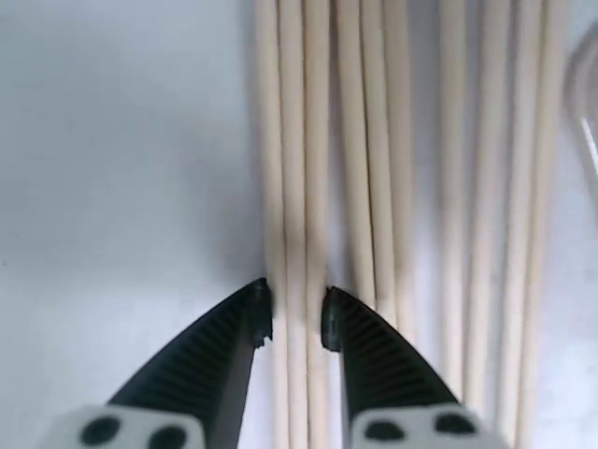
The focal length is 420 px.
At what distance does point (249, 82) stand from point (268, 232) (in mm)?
44

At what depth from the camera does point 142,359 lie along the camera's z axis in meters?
0.144

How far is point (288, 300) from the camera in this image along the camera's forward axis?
13.4 cm

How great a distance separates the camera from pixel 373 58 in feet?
0.381

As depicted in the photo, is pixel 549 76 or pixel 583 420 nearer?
pixel 549 76

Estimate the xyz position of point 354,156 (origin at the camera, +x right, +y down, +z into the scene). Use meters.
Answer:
(0.018, -0.018, 0.124)

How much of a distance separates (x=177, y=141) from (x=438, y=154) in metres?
0.078

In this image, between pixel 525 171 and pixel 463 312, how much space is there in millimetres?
52

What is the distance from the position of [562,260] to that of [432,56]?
0.271 ft

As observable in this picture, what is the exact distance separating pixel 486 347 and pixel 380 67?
0.102 m

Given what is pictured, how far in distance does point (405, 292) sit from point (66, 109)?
11.5cm

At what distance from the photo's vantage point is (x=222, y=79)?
11.7 cm

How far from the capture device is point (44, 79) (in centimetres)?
11.3

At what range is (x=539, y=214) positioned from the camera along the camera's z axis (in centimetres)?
13.4

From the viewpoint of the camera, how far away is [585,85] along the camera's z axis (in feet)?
0.405

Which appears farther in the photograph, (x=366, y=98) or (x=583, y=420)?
(x=583, y=420)

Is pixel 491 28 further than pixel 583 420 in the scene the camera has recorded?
No

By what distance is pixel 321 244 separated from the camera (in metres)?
0.130

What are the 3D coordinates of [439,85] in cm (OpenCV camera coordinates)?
(4.2, -3.8, 12.2)

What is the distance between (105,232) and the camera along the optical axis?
0.421ft

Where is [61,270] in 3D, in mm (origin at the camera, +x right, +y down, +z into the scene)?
(-72, 16, 131)
